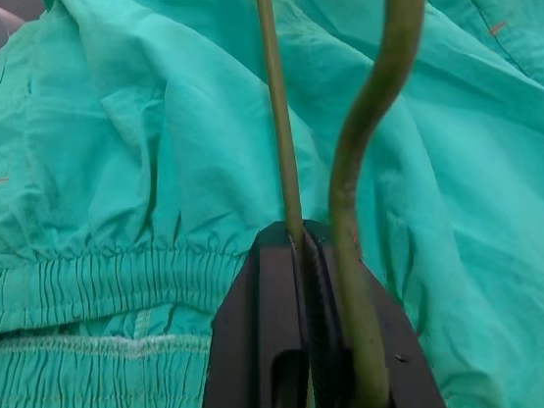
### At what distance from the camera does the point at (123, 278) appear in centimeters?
about 10.5 centimeters

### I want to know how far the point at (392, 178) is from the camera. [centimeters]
about 11.4 centimeters

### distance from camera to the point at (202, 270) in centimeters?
about 10.8 centimeters

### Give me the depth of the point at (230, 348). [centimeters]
about 6.3 centimeters

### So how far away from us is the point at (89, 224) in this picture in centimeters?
about 10.6 centimeters

